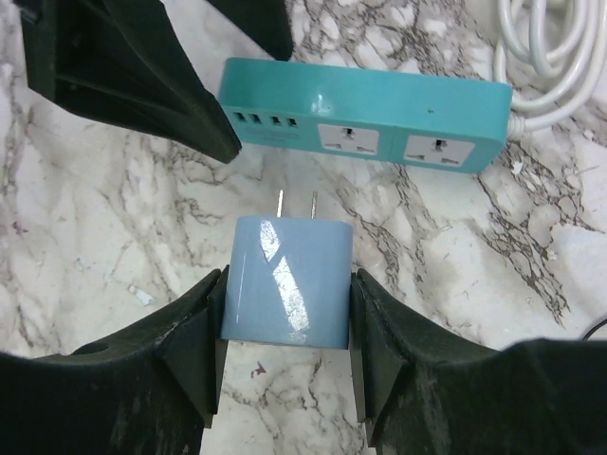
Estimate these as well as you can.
Which of the two, the light blue plug at (286, 281) or the surface at (511, 81), is further from the camera? the surface at (511, 81)
What's the distance from my viewpoint to the teal socket strip at (365, 114)? about 19.1 cm
Please estimate how far the surface at (164, 279) lies from the light blue plug at (286, 281). about 14.8 cm
How far from the camera would you say the surface at (33, 278) is? about 25.1 cm
How far is the surface at (350, 134) from where the picture was taken? about 20.8 cm
For this image, determine the depth of the surface at (577, 127). about 22.4 cm
